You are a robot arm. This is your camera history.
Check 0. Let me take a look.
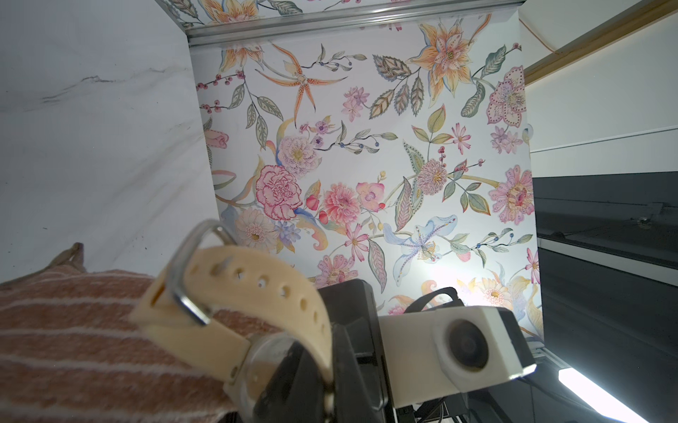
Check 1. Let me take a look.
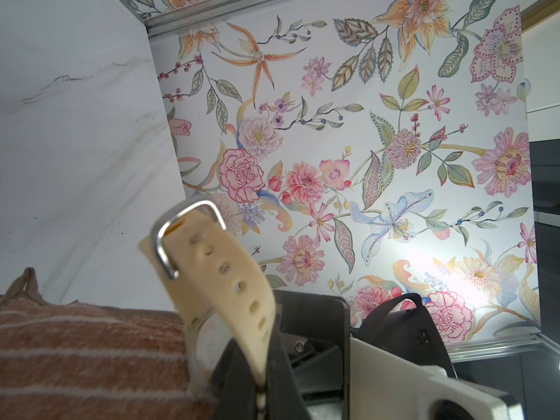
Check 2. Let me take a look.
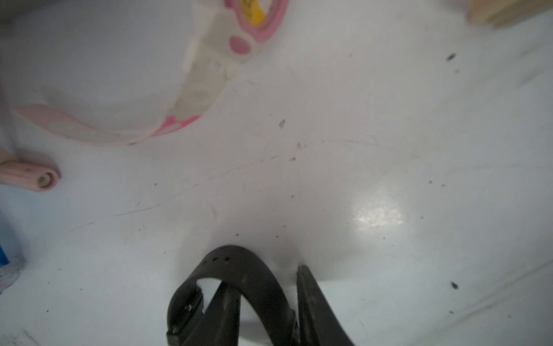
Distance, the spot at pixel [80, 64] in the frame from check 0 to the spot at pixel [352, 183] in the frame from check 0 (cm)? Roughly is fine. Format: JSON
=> {"answer_cm": 57}
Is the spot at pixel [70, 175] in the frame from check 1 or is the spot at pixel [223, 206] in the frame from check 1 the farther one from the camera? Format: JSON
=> {"answer": "spot at pixel [223, 206] in the frame from check 1"}
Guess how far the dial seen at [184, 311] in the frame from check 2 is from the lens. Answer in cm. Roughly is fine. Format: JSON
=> {"answer_cm": 10}
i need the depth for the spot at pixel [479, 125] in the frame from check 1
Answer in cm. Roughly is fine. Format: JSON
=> {"answer_cm": 66}
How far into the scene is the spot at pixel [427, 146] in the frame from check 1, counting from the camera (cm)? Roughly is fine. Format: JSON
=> {"answer_cm": 67}
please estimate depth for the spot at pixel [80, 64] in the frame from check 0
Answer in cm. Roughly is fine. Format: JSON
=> {"answer_cm": 29}
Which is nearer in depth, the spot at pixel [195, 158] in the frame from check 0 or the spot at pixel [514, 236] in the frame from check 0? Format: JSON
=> {"answer": "spot at pixel [195, 158] in the frame from check 0"}
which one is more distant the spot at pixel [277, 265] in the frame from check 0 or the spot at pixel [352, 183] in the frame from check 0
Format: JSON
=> {"answer": "spot at pixel [352, 183] in the frame from check 0"}
